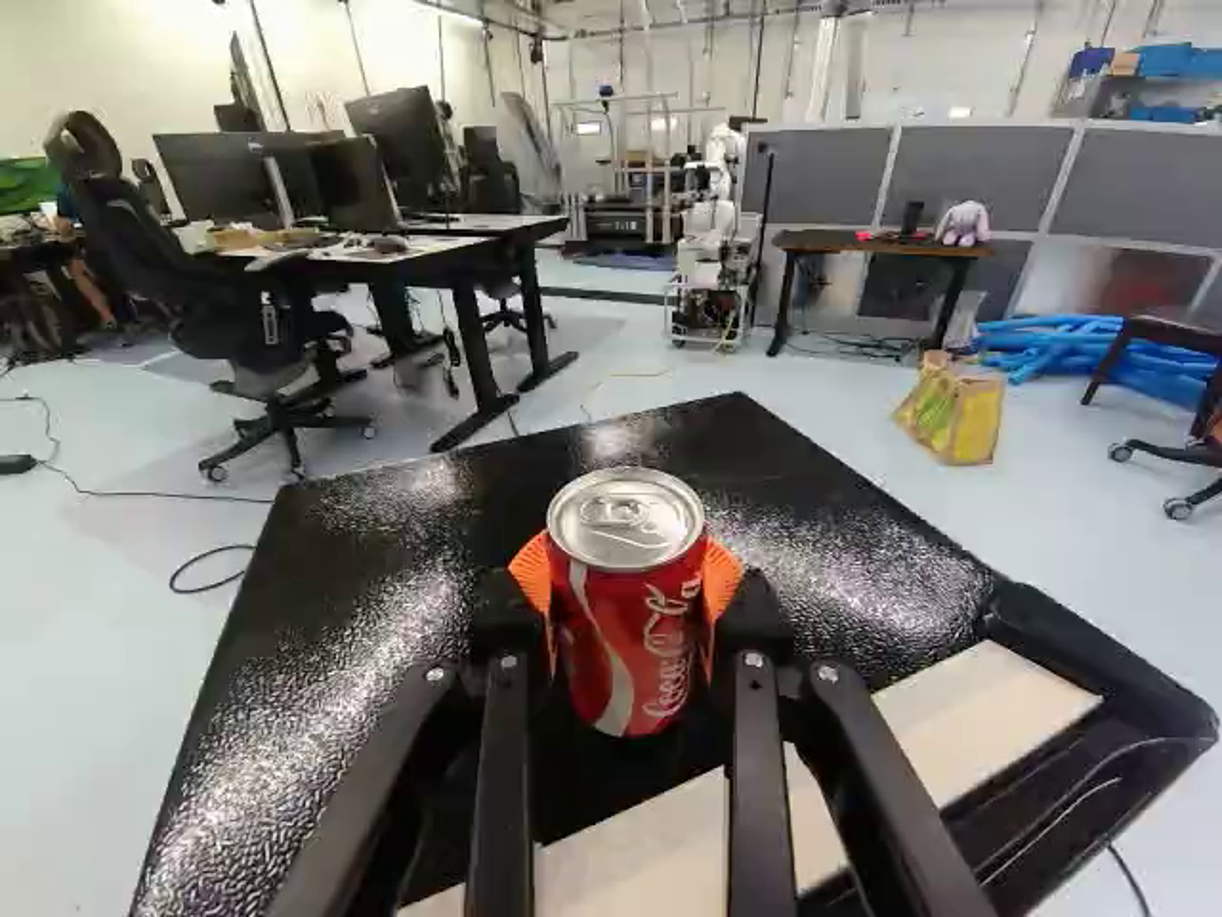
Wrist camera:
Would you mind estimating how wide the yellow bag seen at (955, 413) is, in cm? 41.8 cm
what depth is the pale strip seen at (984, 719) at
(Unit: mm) 217 mm
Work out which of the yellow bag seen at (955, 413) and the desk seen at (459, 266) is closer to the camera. The desk
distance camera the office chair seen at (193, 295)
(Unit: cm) 144.4 cm
